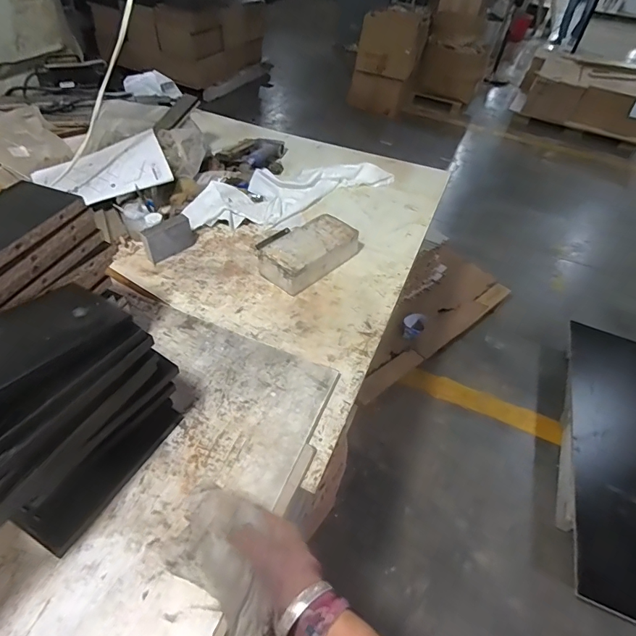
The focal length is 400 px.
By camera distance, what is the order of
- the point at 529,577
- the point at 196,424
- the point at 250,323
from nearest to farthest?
the point at 196,424 < the point at 250,323 < the point at 529,577

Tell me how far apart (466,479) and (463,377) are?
0.474m

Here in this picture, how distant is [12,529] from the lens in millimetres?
478

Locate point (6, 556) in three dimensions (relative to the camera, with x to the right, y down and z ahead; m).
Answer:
(-0.354, 0.271, 0.459)

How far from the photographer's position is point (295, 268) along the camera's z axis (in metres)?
0.770

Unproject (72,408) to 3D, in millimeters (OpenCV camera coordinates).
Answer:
(-240, 89, 395)

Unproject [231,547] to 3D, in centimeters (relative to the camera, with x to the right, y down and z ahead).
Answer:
(-8.8, 23.3, 40.9)

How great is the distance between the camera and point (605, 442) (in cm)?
151.2

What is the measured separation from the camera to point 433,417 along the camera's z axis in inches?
63.17

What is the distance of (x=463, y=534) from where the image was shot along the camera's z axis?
52.92 inches

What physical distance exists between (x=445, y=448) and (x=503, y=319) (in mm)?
891

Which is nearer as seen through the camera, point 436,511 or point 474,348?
point 436,511

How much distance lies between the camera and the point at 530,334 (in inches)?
80.12

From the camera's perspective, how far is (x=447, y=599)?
1287 millimetres

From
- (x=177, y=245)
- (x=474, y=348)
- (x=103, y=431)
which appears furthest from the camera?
(x=474, y=348)

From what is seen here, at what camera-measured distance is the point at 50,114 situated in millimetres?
1078

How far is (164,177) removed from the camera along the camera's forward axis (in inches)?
35.32

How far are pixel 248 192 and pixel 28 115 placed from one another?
61.4 cm

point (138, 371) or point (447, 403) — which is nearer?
point (138, 371)

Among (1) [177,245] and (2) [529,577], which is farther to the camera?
(2) [529,577]

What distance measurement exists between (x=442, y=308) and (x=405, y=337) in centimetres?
28.3

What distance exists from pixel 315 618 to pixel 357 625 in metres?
0.037

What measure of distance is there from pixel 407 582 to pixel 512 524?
1.321 ft
